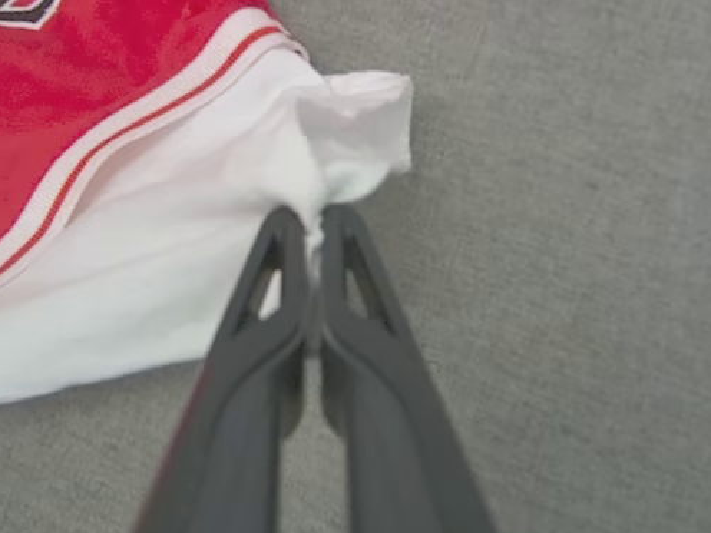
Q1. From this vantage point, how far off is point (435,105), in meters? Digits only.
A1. 0.22

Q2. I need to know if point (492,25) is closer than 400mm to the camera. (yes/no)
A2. yes

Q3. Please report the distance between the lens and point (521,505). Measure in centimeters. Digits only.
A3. 20

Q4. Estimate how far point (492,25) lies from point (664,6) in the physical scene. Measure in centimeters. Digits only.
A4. 6

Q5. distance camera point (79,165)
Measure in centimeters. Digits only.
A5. 20

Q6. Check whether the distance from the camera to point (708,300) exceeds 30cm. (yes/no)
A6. no

